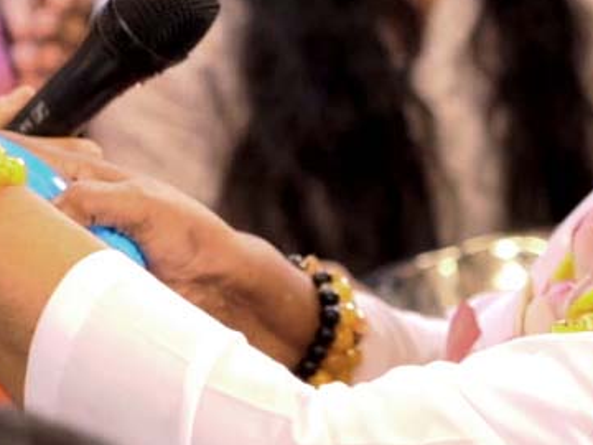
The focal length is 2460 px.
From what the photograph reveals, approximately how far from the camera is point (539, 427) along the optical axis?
75.0 inches

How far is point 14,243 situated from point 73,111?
33cm

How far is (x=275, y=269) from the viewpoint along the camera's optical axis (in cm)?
242

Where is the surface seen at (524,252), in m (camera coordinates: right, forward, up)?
(0.30, 3.24, -0.04)

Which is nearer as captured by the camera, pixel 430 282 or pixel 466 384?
pixel 466 384

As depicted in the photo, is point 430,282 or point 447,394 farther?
point 430,282

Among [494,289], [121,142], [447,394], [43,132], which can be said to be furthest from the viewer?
[121,142]

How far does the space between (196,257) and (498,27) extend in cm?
181

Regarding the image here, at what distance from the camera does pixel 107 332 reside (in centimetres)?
193

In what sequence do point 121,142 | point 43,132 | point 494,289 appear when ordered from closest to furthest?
1. point 43,132
2. point 494,289
3. point 121,142

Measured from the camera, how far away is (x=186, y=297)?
2367mm

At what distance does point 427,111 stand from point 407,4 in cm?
20

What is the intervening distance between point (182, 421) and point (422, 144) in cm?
207

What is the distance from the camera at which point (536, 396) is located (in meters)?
1.91

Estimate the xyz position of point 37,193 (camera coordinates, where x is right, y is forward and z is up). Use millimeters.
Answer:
(-213, 2024, 24)

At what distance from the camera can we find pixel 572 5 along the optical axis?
13.7 feet

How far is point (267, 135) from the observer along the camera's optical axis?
387 cm

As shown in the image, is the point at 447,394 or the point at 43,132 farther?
the point at 43,132

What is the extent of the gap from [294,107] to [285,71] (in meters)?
0.07

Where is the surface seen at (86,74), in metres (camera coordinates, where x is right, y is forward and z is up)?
(-0.19, 2.22, 0.13)

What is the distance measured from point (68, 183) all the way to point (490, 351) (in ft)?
1.45

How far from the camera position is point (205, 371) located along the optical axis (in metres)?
1.93

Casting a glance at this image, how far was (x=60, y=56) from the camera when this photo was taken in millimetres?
4038
